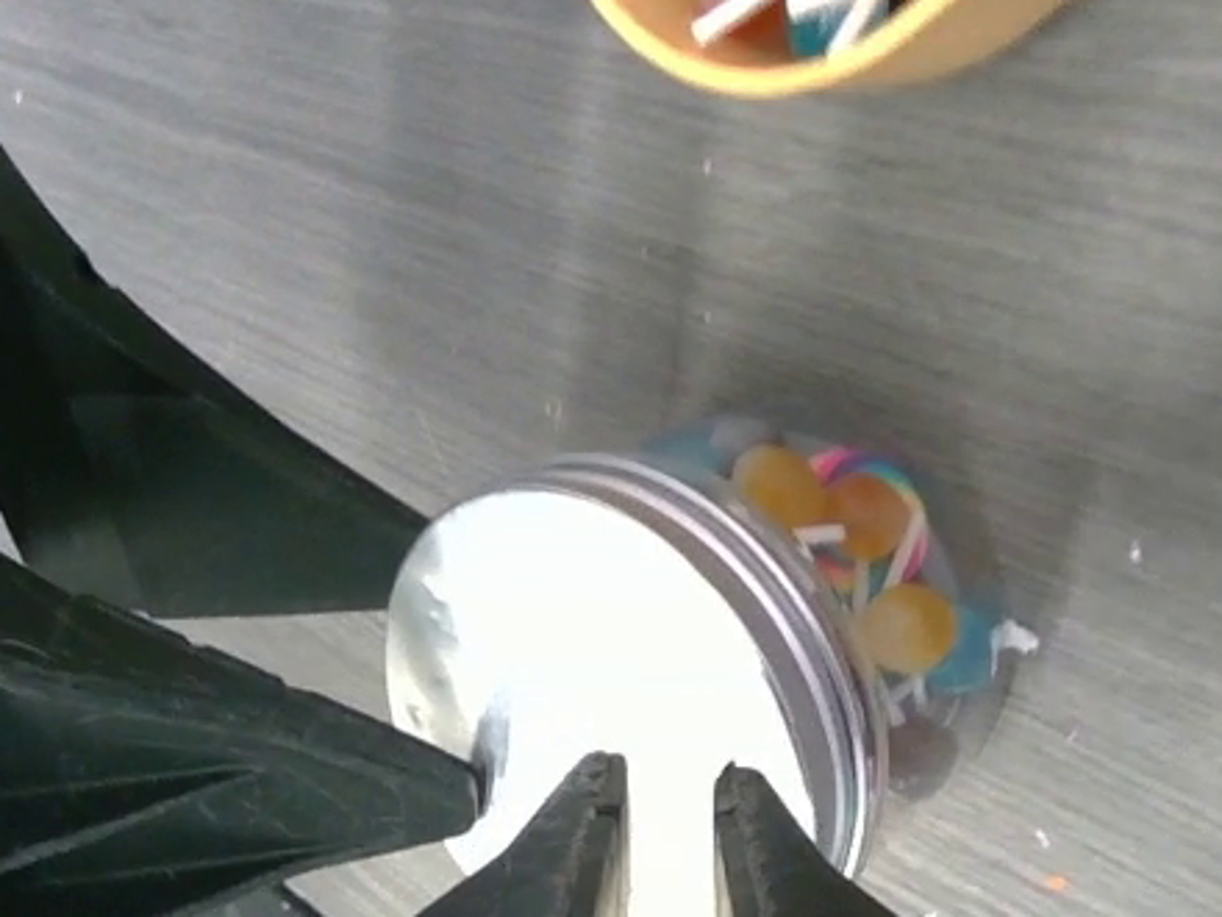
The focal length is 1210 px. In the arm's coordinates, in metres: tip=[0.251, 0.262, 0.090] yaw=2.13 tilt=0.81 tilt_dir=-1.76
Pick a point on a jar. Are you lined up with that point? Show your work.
Jar: at (684, 607)
Going straight down, the gripper lands at: (885, 654)
Offset right in the image ≈ -0.006 m
Offset up in the image ≈ 0.018 m
Image right, in the arm's axes = (cos(yaw), sin(yaw)) = (cos(2.13), sin(2.13)) = (-0.531, 0.848)
Image up, in the arm's axes = (-sin(yaw), cos(yaw)) = (-0.848, -0.531)
Move = offset right × image right + offset up × image up = -0.006 × (-0.531, 0.848) + 0.018 × (-0.848, -0.531) = (-0.012, -0.015) m
Target = tip + move = (0.251, 0.262) + (-0.012, -0.015) = (0.239, 0.247) m
Length of the move = √((-0.012)² + (-0.015)²) = 0.019 m
Lined up (within 0.02 m)? 0.019 < 0.02, so yes
